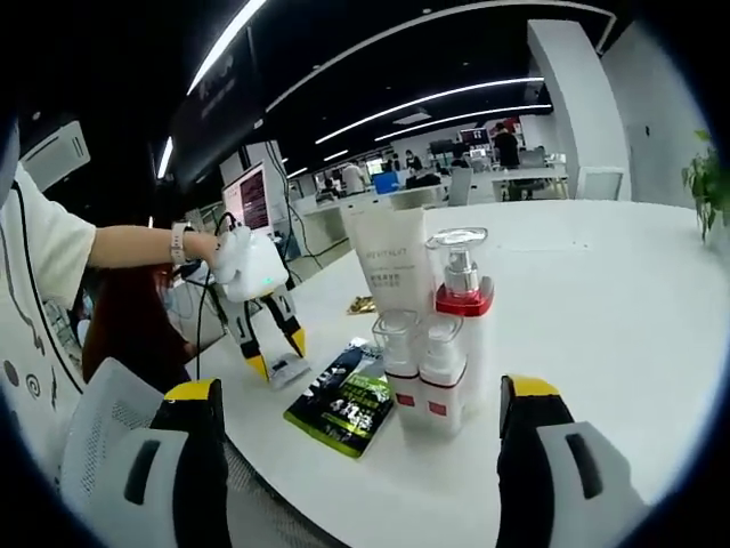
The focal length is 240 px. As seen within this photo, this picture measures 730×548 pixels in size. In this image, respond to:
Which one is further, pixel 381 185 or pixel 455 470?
pixel 381 185

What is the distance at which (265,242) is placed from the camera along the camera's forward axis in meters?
0.242

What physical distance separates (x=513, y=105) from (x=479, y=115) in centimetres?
85.6

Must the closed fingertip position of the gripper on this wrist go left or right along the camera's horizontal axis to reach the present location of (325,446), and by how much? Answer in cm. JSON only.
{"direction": "left", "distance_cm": 4.7}

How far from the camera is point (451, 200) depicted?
6.621 ft

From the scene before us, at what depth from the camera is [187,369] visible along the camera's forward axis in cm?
37.8

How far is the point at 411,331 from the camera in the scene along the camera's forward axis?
151 mm

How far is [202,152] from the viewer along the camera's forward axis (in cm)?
58.6

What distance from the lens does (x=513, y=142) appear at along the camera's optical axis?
278.9cm

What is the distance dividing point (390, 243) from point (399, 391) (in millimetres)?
112

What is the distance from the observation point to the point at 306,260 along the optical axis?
363.7cm

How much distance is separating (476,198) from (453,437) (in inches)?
87.28

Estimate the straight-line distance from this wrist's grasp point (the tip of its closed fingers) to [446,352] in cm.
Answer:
4.2

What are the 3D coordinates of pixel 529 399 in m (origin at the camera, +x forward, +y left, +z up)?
(0.069, -0.067, -0.049)

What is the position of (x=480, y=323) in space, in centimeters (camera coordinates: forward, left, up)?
(14.0, -7.7, -3.1)

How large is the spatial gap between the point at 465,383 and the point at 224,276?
0.227 metres

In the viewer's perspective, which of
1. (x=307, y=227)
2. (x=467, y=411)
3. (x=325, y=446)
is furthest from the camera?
(x=307, y=227)

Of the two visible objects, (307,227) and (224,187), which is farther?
(307,227)

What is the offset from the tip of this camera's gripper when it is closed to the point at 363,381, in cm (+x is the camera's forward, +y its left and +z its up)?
(13.6, 0.9, -7.0)

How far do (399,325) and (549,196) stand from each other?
343.9cm

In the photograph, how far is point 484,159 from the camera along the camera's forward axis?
2.895 m

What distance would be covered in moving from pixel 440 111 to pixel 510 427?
5.552 meters

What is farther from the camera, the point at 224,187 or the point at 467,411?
the point at 224,187

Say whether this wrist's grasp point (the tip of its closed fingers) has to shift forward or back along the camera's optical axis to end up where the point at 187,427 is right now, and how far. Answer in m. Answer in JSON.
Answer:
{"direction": "back", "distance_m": 0.071}

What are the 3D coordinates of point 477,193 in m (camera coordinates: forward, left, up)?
(1.955, -1.069, 0.752)

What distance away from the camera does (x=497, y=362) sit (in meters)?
0.226

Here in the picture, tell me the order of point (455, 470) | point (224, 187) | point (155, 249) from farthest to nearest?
point (224, 187) → point (155, 249) → point (455, 470)
